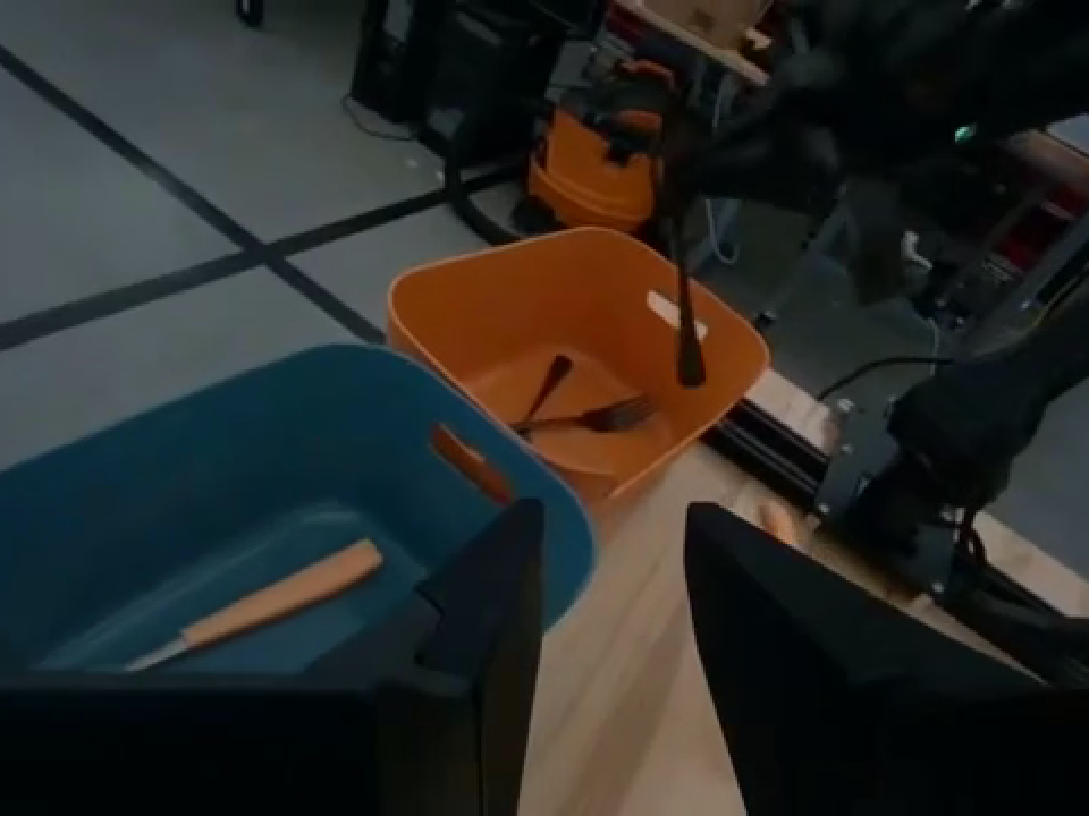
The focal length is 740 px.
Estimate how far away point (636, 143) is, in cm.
240.8
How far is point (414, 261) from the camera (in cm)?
224.8
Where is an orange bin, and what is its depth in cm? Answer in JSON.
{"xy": [568, 293], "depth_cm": 61.3}
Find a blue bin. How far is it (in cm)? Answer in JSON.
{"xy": [48, 570], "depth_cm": 30.6}
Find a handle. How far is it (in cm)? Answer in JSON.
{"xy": [336, 570], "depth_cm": 40.9}
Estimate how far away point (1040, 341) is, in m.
0.527
